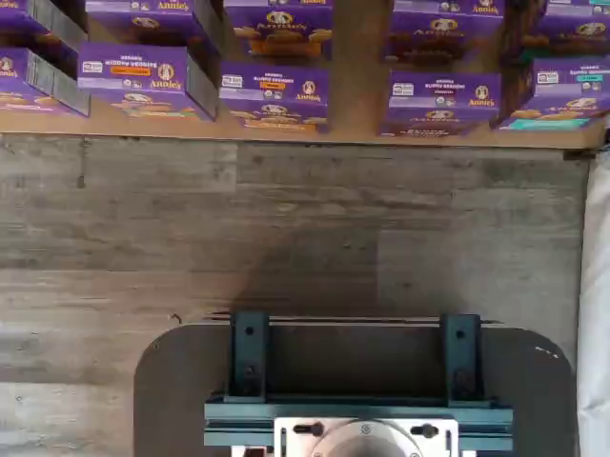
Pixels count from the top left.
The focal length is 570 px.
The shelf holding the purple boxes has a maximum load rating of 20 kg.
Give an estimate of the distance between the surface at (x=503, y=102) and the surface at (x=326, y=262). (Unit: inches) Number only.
15.2
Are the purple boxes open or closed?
Closed.
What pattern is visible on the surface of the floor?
The floor has a wood-grain plank pattern.
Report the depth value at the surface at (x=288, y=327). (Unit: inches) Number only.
26.4
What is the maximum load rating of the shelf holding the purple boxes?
The maximum load rating of the shelf is 20 kg.
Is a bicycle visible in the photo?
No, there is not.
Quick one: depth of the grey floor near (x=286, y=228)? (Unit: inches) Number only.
39.7
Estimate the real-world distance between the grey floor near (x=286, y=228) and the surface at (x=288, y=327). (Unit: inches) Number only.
14.1
